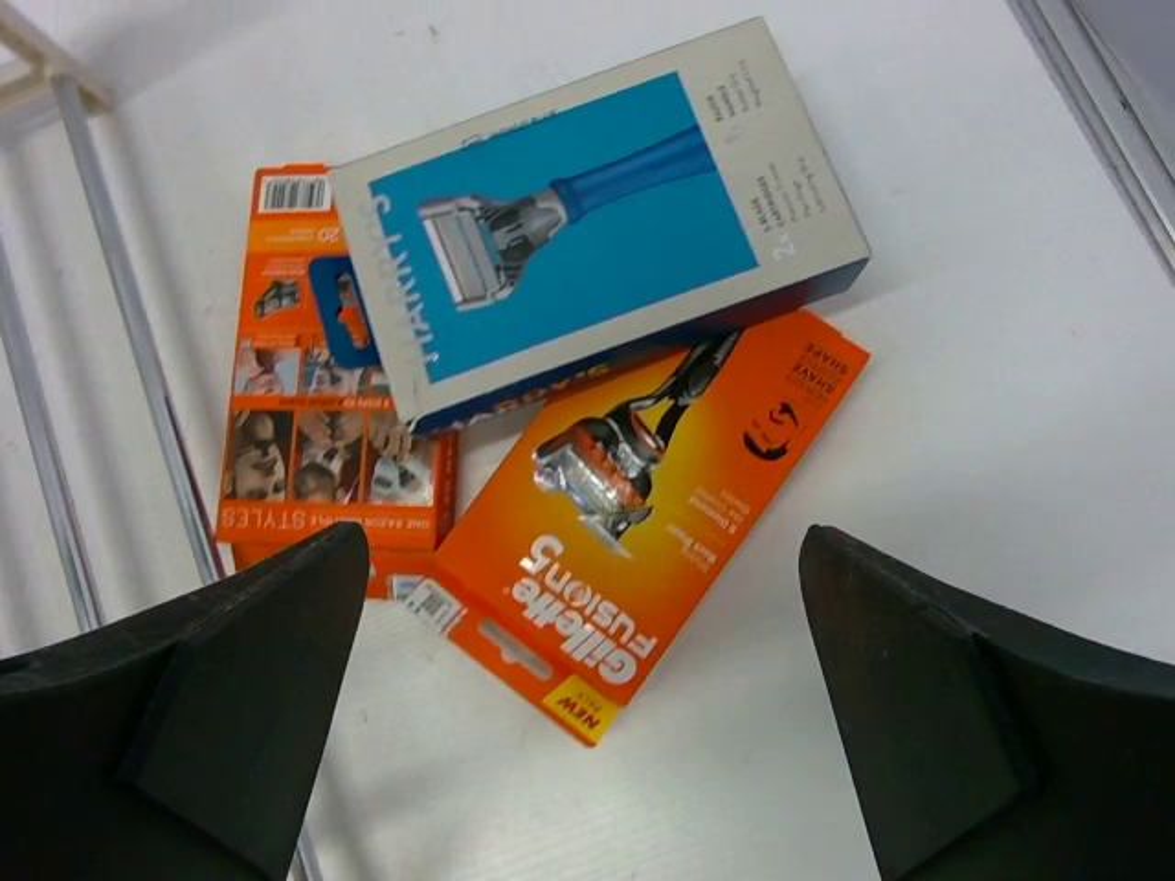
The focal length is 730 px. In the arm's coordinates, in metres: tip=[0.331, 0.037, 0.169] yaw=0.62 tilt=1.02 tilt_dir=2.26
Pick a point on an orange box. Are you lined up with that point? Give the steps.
Orange box: at (320, 454)
Going straight down, the gripper lands at: (616, 537)
Gap right in the picture ≈ -0.126 m
Gap up in the picture ≈ 0.035 m
Picture right, in the arm's axes = (cos(yaw), sin(yaw)) = (cos(0.62), sin(0.62)) = (0.814, 0.581)
Picture up, in the arm's axes = (-sin(yaw), cos(yaw)) = (-0.581, 0.814)
Move = gap right × picture right + gap up × picture up = -0.126 × (0.814, 0.581) + 0.035 × (-0.581, 0.814) = (-0.123, -0.045) m
New position = tip + move = (0.331, 0.037) + (-0.123, -0.045) = (0.208, -0.008) m
Length of the move = √((-0.123)² + (-0.045)²) = 0.131 m
Lined up (within 0.02 m)? 0.131 ≥ 0.02, so no
